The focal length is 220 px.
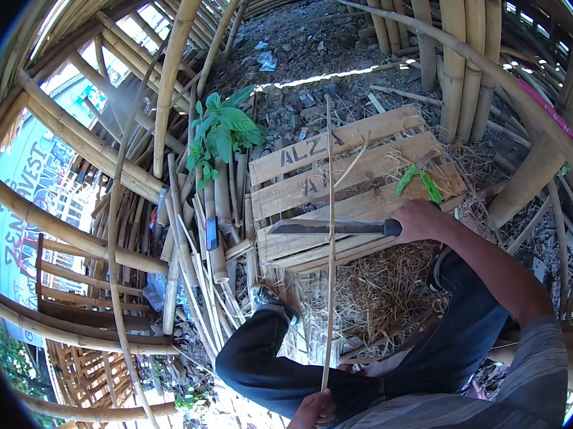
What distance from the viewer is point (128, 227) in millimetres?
1330

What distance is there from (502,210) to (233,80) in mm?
2267

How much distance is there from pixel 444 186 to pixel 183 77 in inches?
95.32

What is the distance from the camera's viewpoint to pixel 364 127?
615mm

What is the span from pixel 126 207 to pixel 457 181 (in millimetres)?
1835

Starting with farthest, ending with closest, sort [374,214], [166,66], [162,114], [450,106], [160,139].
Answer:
[160,139]
[162,114]
[450,106]
[166,66]
[374,214]

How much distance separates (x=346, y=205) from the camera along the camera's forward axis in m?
0.554

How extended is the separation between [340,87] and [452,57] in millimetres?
919

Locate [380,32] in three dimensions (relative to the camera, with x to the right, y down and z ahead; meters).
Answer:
(0.643, -1.308, 1.058)

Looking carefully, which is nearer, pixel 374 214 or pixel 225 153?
pixel 374 214

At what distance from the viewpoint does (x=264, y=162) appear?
2.305 feet

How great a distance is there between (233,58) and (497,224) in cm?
295.3

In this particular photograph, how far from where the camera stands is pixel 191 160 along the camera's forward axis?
122.8cm

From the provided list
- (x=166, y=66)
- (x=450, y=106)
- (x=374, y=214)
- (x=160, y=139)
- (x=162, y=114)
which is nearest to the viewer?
(x=374, y=214)

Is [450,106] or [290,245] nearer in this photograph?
[290,245]

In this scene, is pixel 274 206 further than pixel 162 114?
No

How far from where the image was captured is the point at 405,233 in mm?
381

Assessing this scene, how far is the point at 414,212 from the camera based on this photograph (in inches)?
14.52

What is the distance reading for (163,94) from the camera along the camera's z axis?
0.683m

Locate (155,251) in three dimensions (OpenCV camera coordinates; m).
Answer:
(-0.985, 0.276, 1.421)

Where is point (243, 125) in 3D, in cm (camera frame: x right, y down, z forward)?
(-22.5, -45.6, 105.1)

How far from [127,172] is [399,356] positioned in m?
1.609

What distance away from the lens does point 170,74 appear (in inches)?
23.84
